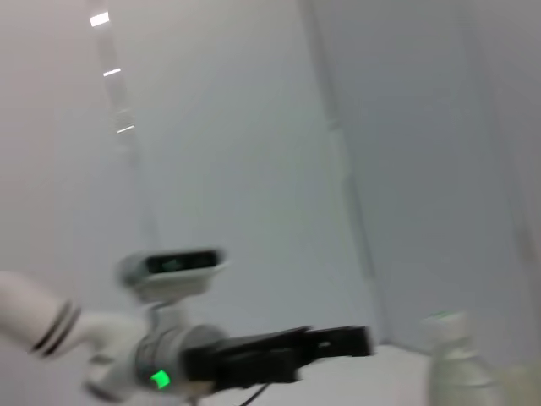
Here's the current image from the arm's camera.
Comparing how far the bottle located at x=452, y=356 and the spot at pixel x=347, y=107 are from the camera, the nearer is the bottle located at x=452, y=356.
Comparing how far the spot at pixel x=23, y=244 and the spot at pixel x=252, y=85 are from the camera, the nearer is the spot at pixel x=23, y=244.
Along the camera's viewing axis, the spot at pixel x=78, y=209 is 85.0 cm out.
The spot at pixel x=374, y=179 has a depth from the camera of 96.6 cm.
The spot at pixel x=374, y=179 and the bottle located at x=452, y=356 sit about 57.8 cm from each other.
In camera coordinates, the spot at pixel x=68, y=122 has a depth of 85.6 cm.
